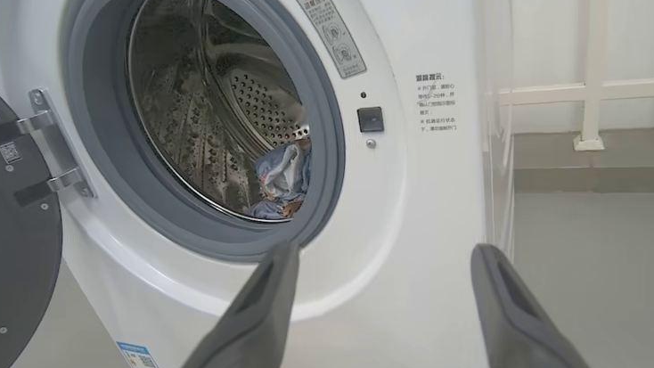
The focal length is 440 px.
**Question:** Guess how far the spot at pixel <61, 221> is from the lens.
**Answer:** That's 56.8 centimetres.

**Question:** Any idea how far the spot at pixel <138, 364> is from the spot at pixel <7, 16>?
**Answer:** Straight line: 53.7 centimetres.

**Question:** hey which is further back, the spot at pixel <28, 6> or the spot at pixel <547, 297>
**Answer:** It would be the spot at pixel <547, 297>.

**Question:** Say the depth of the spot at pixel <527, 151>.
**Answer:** The spot at pixel <527, 151> sits about 111.2 centimetres away.

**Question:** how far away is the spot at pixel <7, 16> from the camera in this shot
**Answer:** It's about 48.1 centimetres away.

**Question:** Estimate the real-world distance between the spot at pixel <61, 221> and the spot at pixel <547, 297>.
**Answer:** It comes to 76.9 centimetres.

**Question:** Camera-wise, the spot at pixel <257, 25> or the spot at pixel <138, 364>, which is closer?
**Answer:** The spot at pixel <257, 25> is in front.

